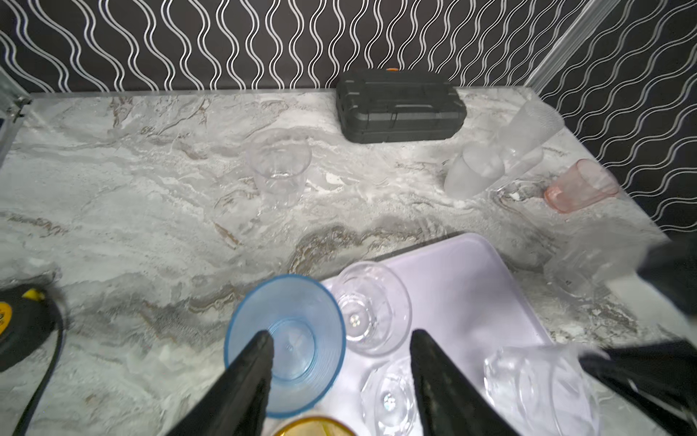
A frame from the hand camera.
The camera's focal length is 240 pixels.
Q1. Which way along the left-right axis of the frame is the hand from the lilac tray @ (470, 306)?
a. left
b. right
A1. a

Q2. Which way — right or left — should the gripper move to back off from the black case @ (393, 106)?
a. left
b. right
A2. a

Q3. with the lilac tray @ (470, 306) as reference, is the black case @ (393, 106) up or down in the image
a. up
b. down
A3. a

Q4. After the gripper moves 10 cm in its pointing direction, are the fingertips beyond the point level with the lilac tray @ (470, 306)?
a. Yes
b. No
A4. b

